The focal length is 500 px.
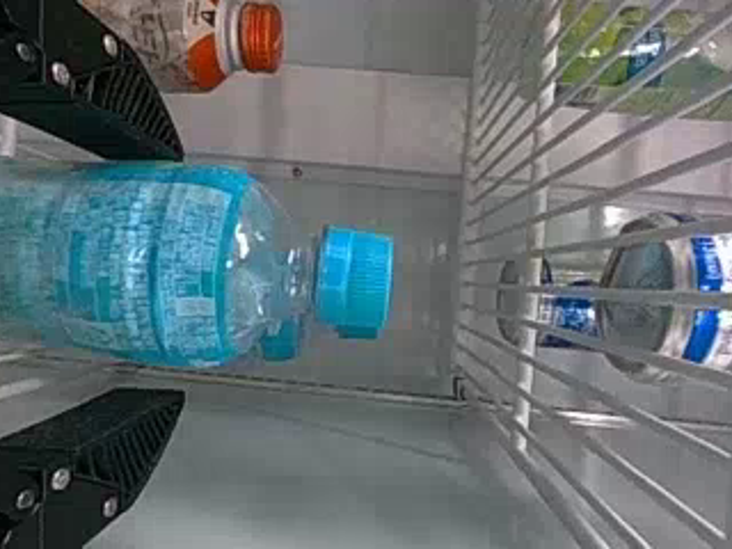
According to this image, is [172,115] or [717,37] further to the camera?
[172,115]

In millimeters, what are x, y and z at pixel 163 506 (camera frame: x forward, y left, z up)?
(185, 77, -88)

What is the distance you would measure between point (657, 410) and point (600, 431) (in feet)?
0.315

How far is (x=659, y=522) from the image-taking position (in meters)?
0.215

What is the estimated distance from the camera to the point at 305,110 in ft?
1.404

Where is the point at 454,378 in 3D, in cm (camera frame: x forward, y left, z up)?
(40.1, -7.0, -8.4)

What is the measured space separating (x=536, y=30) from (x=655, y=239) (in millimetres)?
186

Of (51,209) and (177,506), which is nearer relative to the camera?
(51,209)

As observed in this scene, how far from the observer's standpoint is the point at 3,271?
0.425ft

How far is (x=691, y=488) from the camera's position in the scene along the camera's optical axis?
0.867 ft

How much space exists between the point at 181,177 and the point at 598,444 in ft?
0.509

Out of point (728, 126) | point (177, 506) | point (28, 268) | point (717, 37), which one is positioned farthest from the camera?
point (728, 126)

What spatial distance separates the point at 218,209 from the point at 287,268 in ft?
0.088

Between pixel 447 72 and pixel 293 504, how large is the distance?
0.371m

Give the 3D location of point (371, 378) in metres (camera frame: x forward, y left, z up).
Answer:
(0.427, -0.004, -0.089)

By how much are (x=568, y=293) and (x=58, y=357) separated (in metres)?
0.361

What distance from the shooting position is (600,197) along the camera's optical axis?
0.174 metres

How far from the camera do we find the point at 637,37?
164 mm

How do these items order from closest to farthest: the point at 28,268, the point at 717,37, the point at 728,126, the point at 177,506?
the point at 28,268 < the point at 177,506 < the point at 717,37 < the point at 728,126

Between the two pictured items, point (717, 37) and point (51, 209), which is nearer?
point (51, 209)

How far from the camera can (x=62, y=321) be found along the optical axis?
131 millimetres

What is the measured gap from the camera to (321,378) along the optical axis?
0.426 metres

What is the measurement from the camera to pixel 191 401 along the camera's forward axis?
1.110 feet
